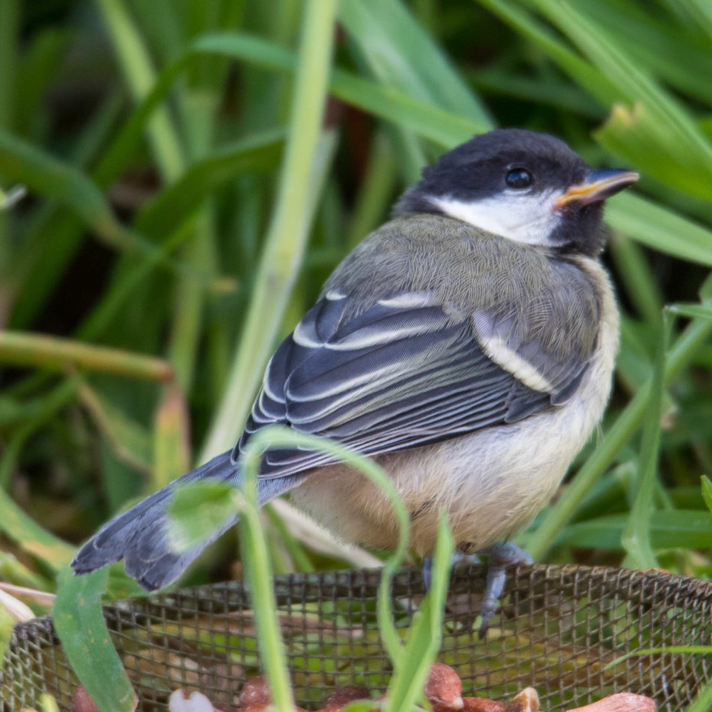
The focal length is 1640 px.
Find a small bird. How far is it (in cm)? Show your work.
Location: (433, 364)
Endpoints: (147, 586), (633, 172)
Size in the image = sqrt((633 - 147)^2 + (586 - 172)^2) = 638 px
Real size ≈ 10.8 cm
Distance = focal length * real size / size in the image = 1640 * 10.8 / 638 = 27.8 cm
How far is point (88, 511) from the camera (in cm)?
36.2
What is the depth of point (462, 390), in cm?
27.1
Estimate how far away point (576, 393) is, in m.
0.284
